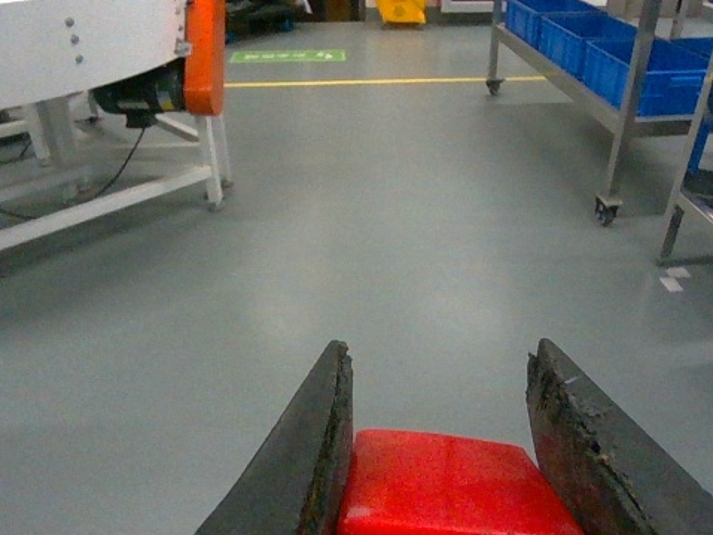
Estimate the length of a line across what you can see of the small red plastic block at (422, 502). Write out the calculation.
Physical span ~ 2.9 cm
Edges: (343, 502), (560, 502)
Span in the image = 560 - 343 = 217 px
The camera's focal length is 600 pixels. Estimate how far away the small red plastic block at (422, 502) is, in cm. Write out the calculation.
Distance = focal length * physical span / span in the image = 600 * 2.9 / 217 = 8.0 cm
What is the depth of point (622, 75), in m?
2.052
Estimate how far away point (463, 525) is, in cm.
7.3
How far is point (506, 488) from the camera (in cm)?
8.1
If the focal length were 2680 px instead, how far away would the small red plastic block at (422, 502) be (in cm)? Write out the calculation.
Distance = focal length * physical span / span in the image = 2680 * 2.9 / 217 = 35.8 cm
